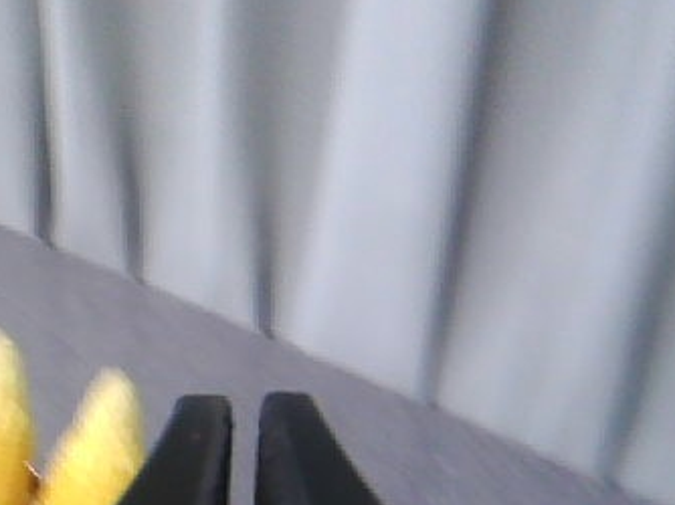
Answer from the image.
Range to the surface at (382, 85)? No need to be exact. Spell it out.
sixty-two centimetres
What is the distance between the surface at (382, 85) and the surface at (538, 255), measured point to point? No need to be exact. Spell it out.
fifteen centimetres
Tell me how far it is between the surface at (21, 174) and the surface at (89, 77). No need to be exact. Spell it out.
fifteen centimetres
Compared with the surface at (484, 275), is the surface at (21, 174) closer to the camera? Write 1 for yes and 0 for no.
0
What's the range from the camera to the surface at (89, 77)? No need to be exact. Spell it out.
seventy-one centimetres
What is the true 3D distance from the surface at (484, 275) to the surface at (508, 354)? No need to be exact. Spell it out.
six centimetres
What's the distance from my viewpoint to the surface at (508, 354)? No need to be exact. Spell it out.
sixty-nine centimetres
